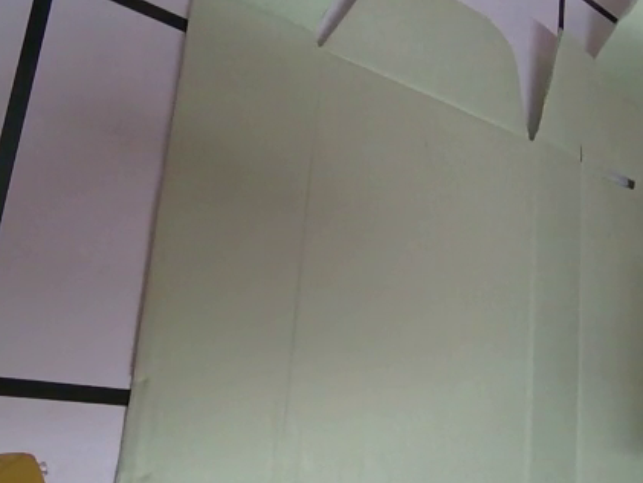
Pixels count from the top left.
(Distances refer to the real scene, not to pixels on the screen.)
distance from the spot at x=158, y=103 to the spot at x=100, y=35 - 21 millimeters
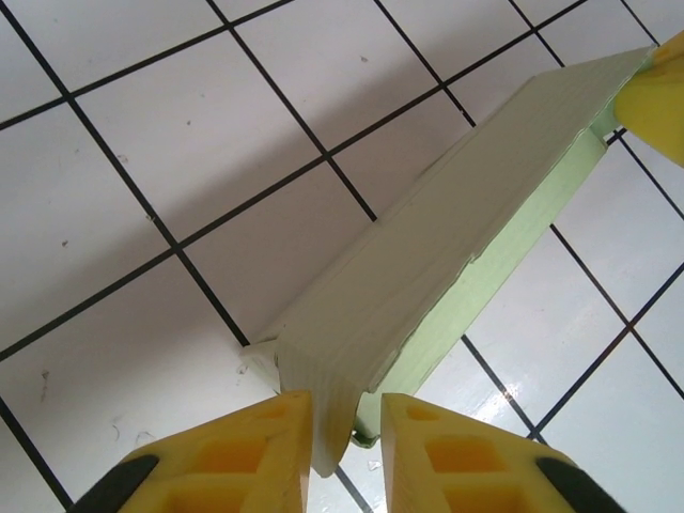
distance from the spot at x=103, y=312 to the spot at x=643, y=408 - 317 millimeters
